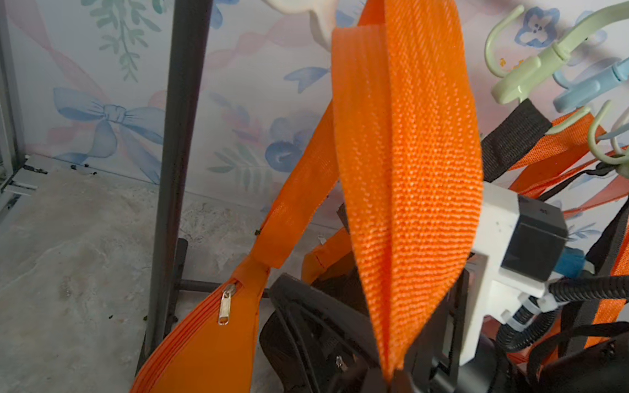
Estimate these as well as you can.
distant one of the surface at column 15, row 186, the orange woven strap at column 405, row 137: The surface at column 15, row 186
